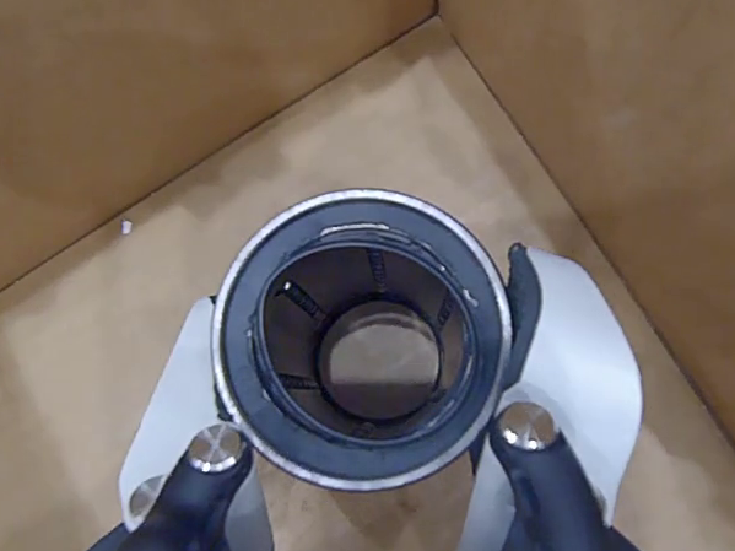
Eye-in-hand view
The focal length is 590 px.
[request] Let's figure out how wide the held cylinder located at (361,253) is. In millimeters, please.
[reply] 49 millimeters
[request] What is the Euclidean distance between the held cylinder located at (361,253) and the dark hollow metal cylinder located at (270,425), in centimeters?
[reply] 3.3 centimeters
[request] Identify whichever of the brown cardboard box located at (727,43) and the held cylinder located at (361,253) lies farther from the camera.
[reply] the held cylinder
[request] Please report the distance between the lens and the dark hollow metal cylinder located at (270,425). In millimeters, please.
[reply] 97 millimeters
